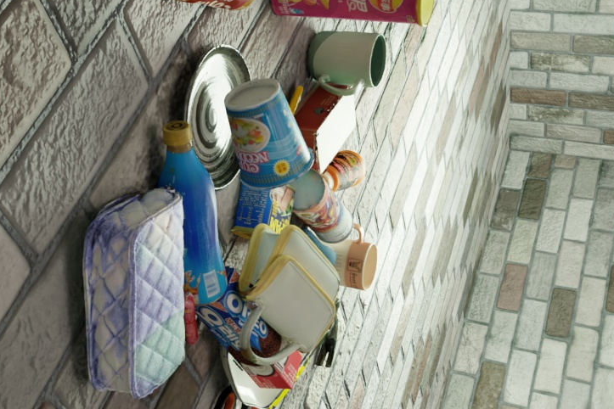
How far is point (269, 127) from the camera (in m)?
0.897
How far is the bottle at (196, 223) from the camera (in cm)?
87.7
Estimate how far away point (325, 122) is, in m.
1.181
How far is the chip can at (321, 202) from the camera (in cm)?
122.2
